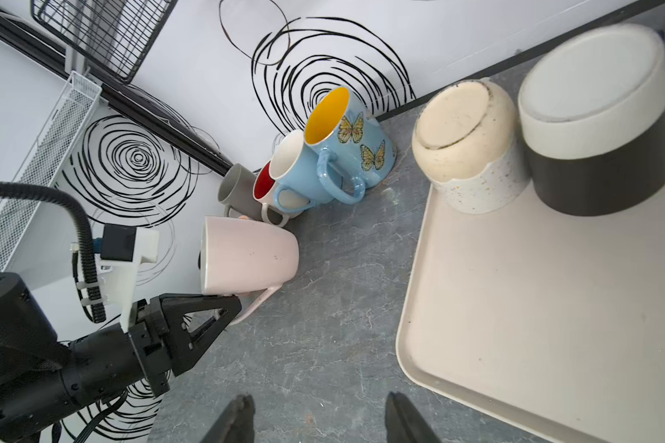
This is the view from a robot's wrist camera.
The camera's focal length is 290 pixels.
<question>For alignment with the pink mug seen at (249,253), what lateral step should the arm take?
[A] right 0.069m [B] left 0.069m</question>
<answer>B</answer>
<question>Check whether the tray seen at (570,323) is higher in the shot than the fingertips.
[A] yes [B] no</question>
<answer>A</answer>
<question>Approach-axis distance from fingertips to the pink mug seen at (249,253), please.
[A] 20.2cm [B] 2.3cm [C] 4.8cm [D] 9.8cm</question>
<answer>A</answer>
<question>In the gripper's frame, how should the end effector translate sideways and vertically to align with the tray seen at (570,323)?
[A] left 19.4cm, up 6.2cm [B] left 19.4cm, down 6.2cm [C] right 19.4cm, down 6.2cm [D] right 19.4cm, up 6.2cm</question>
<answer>C</answer>
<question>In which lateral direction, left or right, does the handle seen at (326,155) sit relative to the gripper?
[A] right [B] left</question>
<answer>A</answer>
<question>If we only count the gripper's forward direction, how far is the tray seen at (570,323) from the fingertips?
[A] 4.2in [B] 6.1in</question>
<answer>A</answer>
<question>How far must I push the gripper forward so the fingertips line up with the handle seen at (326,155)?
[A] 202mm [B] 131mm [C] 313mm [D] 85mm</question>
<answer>C</answer>
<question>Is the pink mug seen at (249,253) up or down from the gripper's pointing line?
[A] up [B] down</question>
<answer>B</answer>
